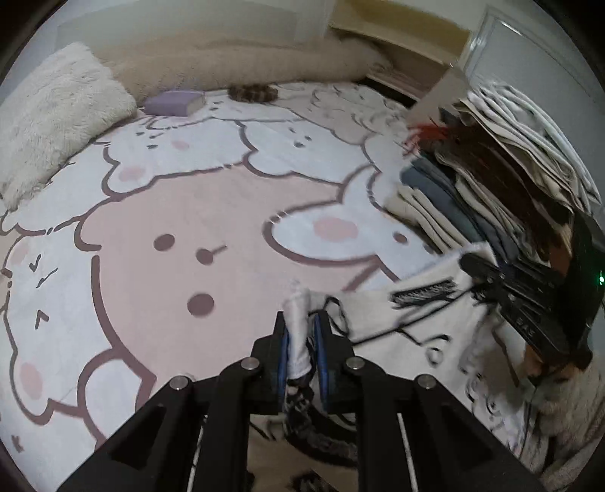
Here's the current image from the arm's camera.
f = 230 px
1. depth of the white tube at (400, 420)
I can't answer that: there isn't a white tube in the photo.
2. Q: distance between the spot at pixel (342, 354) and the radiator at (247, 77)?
This photo doesn't show any radiator.
3. Which is closer: the spot at pixel (466, 163), the printed garment at (423, 333)?
The printed garment at (423, 333) is closer.
4. What's the distance from my viewpoint to the spot at pixel (289, 226)?
270 millimetres.
